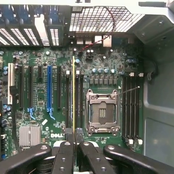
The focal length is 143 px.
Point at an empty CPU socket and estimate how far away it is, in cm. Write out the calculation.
Location: (102, 112)
Opposite edges: (102, 94), (102, 132)
Size in the image = 132 - 94 = 38 px
Physical size ~ 8.4 cm
Distance = focal length * physical size / size in the image = 143 * 8.4 / 38 = 31.6 cm
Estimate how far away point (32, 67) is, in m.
0.303
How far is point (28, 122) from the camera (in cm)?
31.0
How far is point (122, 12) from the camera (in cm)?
20.4
